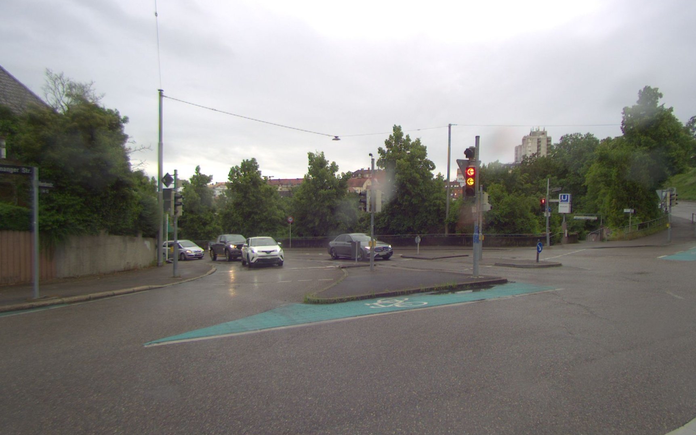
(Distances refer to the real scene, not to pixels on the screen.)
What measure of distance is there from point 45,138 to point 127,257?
21.4 ft

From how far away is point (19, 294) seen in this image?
938 centimetres

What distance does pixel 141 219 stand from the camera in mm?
18573

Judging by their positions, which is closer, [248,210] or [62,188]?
[62,188]

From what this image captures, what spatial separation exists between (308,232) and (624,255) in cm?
2884

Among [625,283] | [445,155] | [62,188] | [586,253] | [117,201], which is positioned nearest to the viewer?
[625,283]

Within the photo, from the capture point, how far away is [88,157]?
13.4 meters

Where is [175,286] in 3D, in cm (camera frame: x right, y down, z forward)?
(-507, 194, 1169)

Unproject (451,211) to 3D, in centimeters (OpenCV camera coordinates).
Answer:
(813, -48, 3114)

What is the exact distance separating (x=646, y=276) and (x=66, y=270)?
731 inches

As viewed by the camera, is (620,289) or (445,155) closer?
(620,289)

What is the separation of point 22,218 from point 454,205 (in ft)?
86.0

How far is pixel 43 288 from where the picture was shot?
10.5m

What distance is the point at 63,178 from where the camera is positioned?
1311cm

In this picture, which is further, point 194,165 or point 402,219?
point 194,165

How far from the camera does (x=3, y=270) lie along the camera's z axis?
1195 cm

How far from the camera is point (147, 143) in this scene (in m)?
17.4

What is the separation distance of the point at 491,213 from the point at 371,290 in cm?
2297

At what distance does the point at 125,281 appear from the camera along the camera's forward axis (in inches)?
474

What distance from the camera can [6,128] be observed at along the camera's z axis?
1238 cm

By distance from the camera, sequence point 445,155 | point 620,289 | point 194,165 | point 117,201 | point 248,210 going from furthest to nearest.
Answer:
point 194,165
point 248,210
point 445,155
point 117,201
point 620,289

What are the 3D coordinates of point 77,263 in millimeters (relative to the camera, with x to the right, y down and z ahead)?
(-9720, 1616, 14388)

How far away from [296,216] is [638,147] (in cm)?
3139
